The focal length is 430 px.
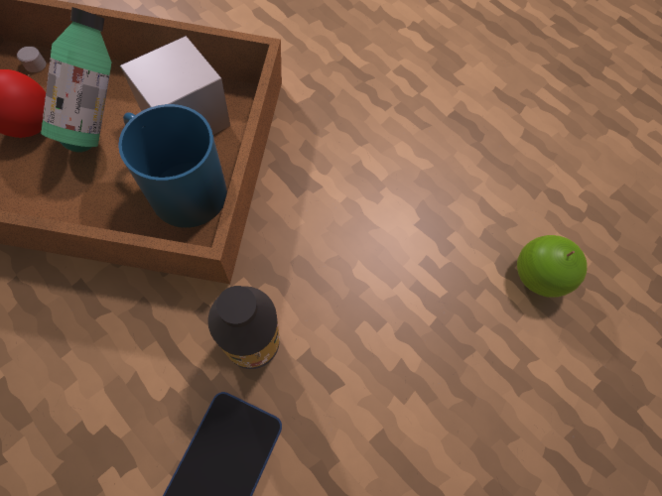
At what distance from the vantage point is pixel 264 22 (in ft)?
2.134

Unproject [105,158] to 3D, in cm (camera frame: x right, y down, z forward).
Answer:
(-28.1, -11.2, 53.5)

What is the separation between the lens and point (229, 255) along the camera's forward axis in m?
0.460

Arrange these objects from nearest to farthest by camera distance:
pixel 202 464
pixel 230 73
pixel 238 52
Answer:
pixel 202 464
pixel 238 52
pixel 230 73

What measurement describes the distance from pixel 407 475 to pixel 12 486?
373 millimetres

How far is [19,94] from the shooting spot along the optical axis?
1.576ft

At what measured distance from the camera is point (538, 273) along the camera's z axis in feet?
1.555

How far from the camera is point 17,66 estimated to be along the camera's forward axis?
57.7cm

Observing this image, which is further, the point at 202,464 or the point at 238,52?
the point at 238,52

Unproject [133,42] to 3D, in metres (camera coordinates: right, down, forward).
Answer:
(-0.259, -0.269, 0.563)

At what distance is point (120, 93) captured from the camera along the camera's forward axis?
57.4 cm

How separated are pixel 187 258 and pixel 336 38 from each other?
0.420 metres

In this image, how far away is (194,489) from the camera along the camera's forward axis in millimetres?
402

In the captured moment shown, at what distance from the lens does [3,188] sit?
0.507 metres

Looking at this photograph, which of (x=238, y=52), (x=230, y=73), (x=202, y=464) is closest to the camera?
(x=202, y=464)

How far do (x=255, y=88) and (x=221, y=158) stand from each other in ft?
0.396

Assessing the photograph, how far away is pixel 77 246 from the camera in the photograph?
44.9 cm

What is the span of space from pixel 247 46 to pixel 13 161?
1.050 feet

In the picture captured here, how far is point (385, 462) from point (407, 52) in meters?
0.555

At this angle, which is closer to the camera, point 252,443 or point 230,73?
point 252,443

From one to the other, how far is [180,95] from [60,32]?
0.786 feet

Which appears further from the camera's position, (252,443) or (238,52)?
(238,52)

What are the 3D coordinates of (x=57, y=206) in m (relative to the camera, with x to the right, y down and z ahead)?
(-0.323, -0.048, 0.504)
